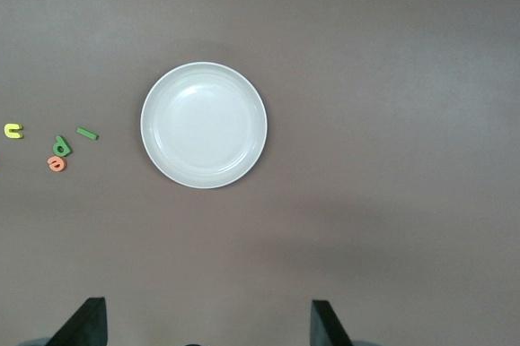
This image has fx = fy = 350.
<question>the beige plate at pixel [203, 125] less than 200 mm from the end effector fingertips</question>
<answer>No</answer>
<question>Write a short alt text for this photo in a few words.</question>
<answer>White plate and colourful letters on a table</answer>
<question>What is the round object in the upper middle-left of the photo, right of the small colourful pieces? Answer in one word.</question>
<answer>Plate</answer>
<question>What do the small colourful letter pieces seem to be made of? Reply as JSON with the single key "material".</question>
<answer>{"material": "plastic or foam"}</answer>
